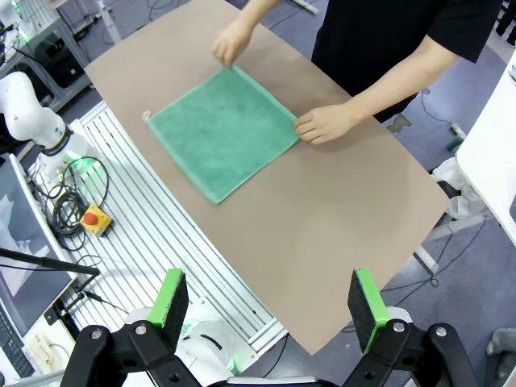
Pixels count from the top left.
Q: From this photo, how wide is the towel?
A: About 33.4 cm
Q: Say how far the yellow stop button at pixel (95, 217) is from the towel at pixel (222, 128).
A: About 46.0 cm
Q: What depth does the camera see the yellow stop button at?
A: About 78.0 cm
